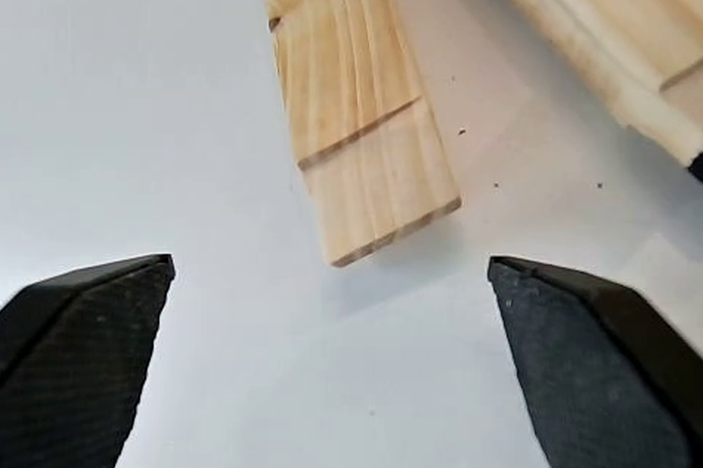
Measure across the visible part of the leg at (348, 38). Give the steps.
Real size ≈ 3.5 cm
Edges: (277, 62), (397, 23)
Size in pixels = √((397 − 277)² + (62 − 23)²) = 126 px
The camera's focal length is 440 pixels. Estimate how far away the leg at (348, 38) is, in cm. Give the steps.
Depth = focal length × real size / size in pixels = 440 × 3.5 / 126 = 12.2 cm
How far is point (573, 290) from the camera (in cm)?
6.9
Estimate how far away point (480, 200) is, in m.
0.111
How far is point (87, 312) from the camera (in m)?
0.068
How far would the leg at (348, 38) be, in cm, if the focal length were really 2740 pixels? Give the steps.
Depth = focal length × real size / size in pixels = 2740 × 3.5 / 126 = 76.1 cm
